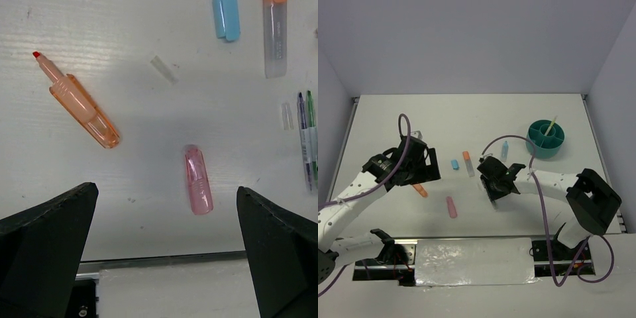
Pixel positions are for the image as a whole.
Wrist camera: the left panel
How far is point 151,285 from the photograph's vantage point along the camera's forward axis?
352mm

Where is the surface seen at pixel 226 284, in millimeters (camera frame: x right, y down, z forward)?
(100, 184, 372)

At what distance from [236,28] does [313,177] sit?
223mm

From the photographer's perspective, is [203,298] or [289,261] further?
[203,298]

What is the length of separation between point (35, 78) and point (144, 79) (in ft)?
0.345

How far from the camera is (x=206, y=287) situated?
368 mm

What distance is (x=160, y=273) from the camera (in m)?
0.348

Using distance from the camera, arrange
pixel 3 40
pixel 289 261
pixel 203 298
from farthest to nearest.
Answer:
pixel 203 298 → pixel 3 40 → pixel 289 261

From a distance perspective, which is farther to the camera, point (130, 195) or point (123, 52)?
point (130, 195)

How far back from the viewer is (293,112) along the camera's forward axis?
0.311 metres

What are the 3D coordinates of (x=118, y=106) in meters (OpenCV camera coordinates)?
(-0.042, -0.055, 0.278)

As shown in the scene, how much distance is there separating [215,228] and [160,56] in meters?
0.227

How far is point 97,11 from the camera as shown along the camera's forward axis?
24.9cm

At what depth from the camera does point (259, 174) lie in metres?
0.331

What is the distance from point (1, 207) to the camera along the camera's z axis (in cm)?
29.2

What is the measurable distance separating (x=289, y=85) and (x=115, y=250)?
11.55 inches

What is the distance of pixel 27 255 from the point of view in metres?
0.086
